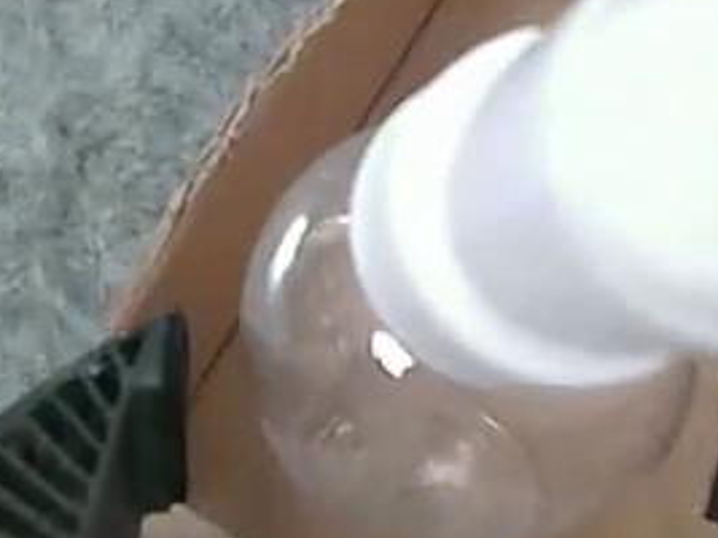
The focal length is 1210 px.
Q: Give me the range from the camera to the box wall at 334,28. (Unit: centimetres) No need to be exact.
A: From where the picture was taken, the box wall at 334,28 is about 18 cm away.
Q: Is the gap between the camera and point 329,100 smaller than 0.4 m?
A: Yes
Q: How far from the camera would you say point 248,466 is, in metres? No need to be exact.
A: In camera coordinates, point 248,466 has a depth of 0.20 m.
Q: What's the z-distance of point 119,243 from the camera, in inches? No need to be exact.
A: Along the camera's viewing axis, point 119,243 is 8 in out.
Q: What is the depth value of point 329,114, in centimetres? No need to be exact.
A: The camera sees point 329,114 at a depth of 20 cm.
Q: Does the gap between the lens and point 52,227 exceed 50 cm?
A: No
